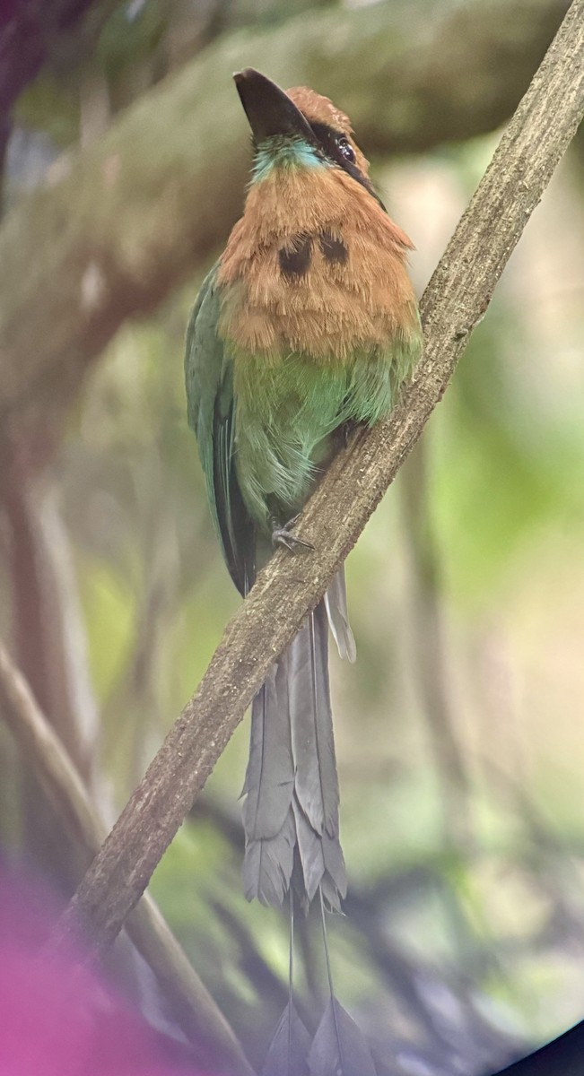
How far does the bird lie from the point of view of this shot? Tell me briefly.
Answer:
The bird sits 332 mm from the camera.
